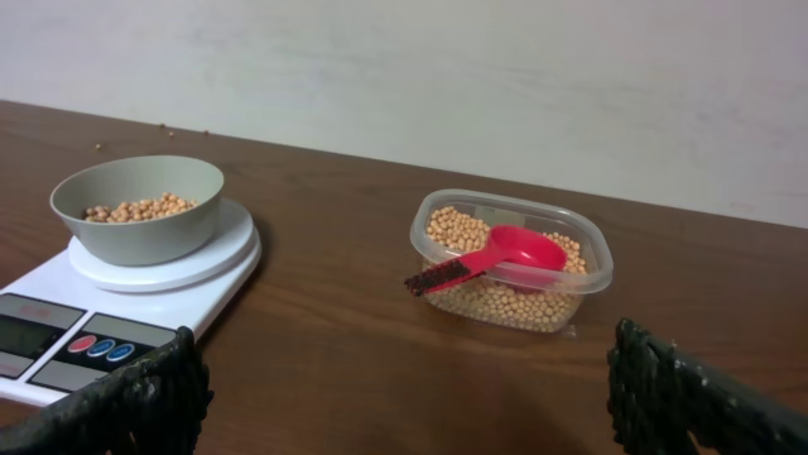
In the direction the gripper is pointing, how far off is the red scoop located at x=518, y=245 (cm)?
23.1cm.
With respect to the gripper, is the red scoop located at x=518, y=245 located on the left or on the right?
Pretty sure it's right.
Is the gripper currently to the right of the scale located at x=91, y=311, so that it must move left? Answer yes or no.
Yes.
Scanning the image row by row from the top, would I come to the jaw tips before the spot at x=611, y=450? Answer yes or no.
Yes.
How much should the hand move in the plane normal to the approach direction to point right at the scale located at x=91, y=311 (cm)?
It's 22.5cm left and 10.8cm down.
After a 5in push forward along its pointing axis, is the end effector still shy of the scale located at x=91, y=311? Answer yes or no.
Yes.
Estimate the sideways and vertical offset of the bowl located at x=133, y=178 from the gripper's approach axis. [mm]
It's 238mm left and 41mm down.
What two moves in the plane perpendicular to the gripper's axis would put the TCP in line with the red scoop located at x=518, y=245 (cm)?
The gripper should go 9.6cm right and 8.5cm down.
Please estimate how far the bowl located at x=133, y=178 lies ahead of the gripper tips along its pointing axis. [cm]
27.1cm more.
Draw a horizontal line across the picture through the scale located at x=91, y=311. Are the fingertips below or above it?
In the picture, the fingertips are below the scale located at x=91, y=311.
